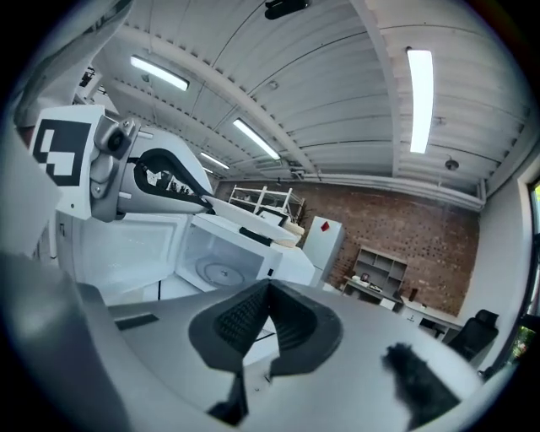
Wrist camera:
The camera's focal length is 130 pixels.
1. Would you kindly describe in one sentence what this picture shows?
A wide-angle view from a gripper camera shows dark gripper fingers in front of a white microwave with its door open, with another robotic gripper to the left and a room with a brick wall and ceiling lights beyond.
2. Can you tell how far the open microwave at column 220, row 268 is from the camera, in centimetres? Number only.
52
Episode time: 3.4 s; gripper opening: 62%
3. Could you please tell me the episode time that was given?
The episode time given is 3.4 s.
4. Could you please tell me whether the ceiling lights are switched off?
No, the ceiling lights are on.
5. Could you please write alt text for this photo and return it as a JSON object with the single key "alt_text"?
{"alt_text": "Fisheye view past dark gripper fingers toward an open white microwave, with a robotic gripper at left and a brick wall behind."}
